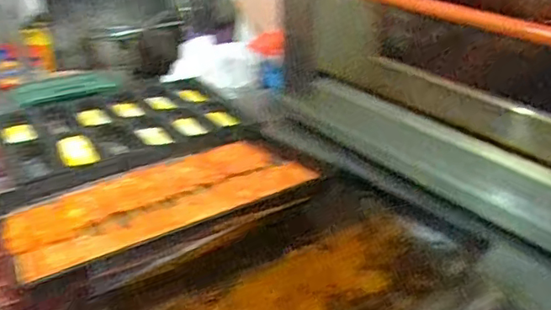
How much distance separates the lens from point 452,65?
3.941ft

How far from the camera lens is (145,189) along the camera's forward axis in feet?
3.932

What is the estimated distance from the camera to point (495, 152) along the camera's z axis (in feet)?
3.927

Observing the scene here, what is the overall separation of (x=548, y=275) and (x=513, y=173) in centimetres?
20.6

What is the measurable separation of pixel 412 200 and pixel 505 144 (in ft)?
0.720

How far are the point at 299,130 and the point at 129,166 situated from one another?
1.501 ft

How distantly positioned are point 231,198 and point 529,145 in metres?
0.594

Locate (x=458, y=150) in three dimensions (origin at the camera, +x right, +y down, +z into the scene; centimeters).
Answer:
(40.1, -1.0, 126.0)

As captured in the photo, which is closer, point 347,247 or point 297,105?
point 347,247

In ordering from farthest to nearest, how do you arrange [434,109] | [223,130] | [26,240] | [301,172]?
[223,130], [434,109], [301,172], [26,240]

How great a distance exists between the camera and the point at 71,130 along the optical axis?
1512mm

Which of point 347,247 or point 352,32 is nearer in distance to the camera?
point 347,247

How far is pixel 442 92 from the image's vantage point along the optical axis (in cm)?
124.5

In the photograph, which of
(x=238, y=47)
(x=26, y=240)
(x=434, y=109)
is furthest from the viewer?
(x=238, y=47)

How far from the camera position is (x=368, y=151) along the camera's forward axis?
145.5 centimetres

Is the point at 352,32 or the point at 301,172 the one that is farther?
the point at 352,32

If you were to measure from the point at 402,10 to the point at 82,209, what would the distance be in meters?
0.786

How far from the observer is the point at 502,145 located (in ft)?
3.862

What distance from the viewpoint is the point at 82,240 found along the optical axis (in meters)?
1.015

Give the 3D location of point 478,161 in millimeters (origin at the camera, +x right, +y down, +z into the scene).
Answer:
(434, 14, 1232)

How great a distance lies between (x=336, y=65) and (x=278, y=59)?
27.6 cm

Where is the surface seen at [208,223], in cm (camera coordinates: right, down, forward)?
(-12.8, 13.0, 109.7)

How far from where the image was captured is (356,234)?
3.527 ft
